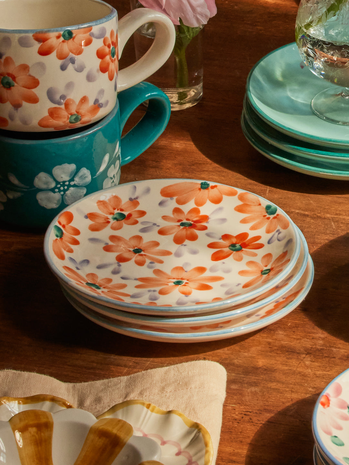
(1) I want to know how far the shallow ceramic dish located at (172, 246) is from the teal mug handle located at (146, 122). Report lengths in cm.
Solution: 14
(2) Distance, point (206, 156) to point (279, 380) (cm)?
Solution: 24
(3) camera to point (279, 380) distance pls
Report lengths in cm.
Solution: 43
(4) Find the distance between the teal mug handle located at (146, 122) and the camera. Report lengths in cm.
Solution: 59
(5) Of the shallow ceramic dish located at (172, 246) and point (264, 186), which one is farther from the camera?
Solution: point (264, 186)
